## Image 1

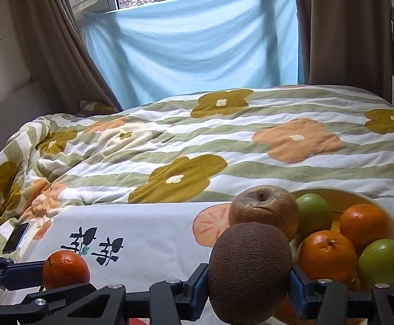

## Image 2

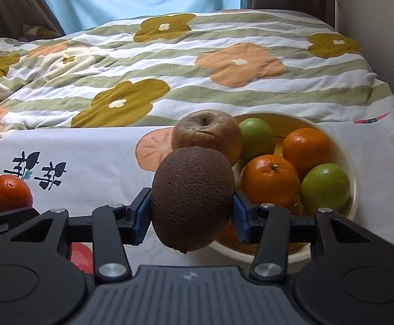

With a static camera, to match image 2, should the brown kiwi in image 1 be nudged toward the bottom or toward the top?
toward the top
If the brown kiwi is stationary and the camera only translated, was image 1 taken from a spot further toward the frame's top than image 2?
yes
